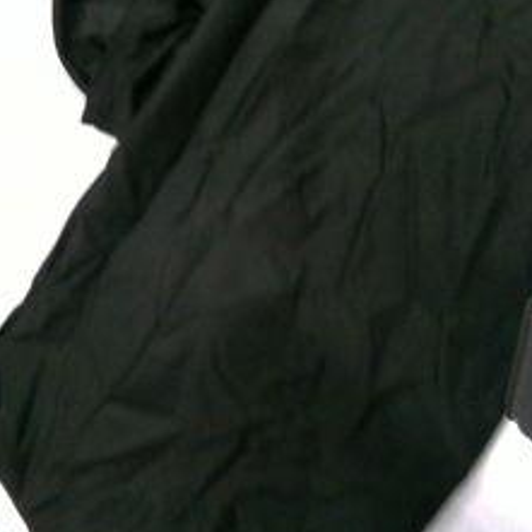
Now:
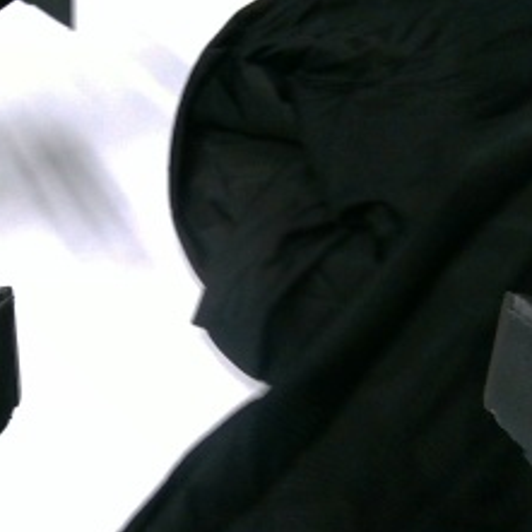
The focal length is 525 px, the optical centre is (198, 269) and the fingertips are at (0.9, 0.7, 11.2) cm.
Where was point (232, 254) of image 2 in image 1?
[107, 66]
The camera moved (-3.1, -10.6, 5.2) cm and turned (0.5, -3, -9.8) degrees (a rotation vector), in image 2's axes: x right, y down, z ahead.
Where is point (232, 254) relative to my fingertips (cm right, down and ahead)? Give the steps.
In image 1: (107, 66)
Lens distortion: small
With the camera's turn undone = (107, 66) rotated by (-0.5, 3, 9.8) degrees = (170, 62)
Shift in y = 62 − 254 = -192 px
Pixels from centre = 62 − 269 = -207 px
Depth = (focal length × move down − pixels from centre × move ahead) / shift = (525 × (-10.6) − (-207) × 5.2) / (-192) = (-5565 − (-1076.4)) / (-192) = -4488.6 / (-192) = 23.4 cm
Right of the camera = (x − centre x) × depth / focal length = (232 − 198) × 23.4 / 525 = 1.5 cm
Down from the camera = (y − centre y) × depth / focal length = (254 − 269) × 23.4 / 525 = -0.7 cm
From the fingertips = (right, down, depth) − fingertips = (1.5, -0.7, 23.4) − (0.9, 0.7, 11.2) = (0.6, -1.4, 12.2) cm
Between the fingers? no
